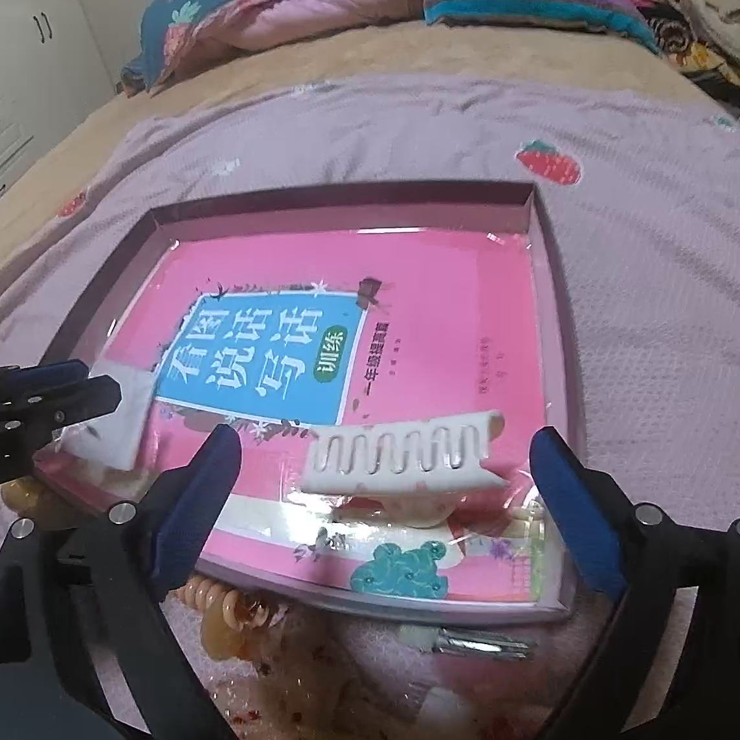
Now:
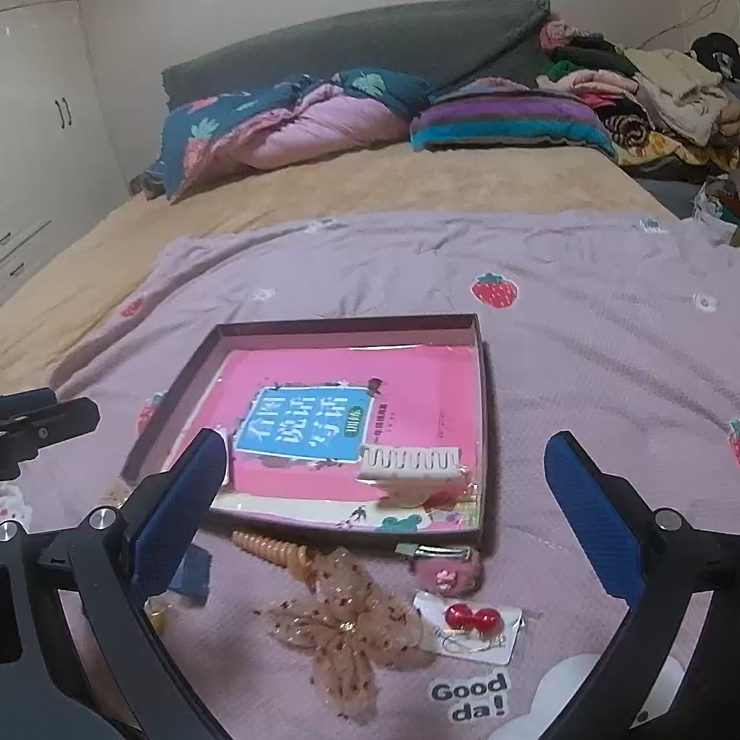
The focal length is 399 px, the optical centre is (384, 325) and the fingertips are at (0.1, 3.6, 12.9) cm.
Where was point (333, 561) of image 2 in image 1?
[280, 636]
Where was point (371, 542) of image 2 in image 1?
[354, 608]
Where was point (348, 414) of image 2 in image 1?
[322, 340]
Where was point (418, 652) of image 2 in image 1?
out of view
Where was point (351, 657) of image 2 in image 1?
out of view
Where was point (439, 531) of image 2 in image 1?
[475, 603]
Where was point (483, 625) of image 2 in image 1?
out of view
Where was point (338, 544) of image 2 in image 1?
[293, 601]
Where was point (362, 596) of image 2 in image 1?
[332, 707]
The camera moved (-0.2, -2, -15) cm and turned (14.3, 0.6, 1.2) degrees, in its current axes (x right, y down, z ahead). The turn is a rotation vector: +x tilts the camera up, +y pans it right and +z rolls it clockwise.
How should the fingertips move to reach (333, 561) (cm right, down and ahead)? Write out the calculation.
Same point in image 1: (280, 636)
Lens distortion: too large to triangulate
Depth: about 22.3 cm
Right of the camera: about -3.3 cm
Down from the camera: about 15.3 cm
From the fingertips = (right, down, depth) - fingertips = (-3.3, 15.3, 22.3) - (0.1, 3.6, 12.9) = (-3.4, 11.7, 9.4) cm
Between the fingers? no
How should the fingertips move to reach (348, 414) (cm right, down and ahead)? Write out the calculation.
Same point in image 1: (322, 340)
Lens distortion: small
With the camera's turn undone = (322, 340) rotated by (-14.3, -0.6, -1.2) degrees = (316, 444)
Shift in x = 316 - 348 = -32 px
Pixels from centre = 316 - 384 = -68 px
Depth = (focal length * move right - pixels from centre * move ahead) / shift = (399 * (-0.2) - (-68) * (-15)) / (-32) = (-79.8 - 1020) / (-32) = -1099.8 / (-32) = 34.4 cm
Right of the camera: about -3.2 cm
Down from the camera: about 7.9 cm
From the fingertips = (right, down, depth) - fingertips = (-3.2, 7.9, 34.4) - (0.1, 3.6, 12.9) = (-3.3, 4.3, 21.5) cm
Between the fingers? no
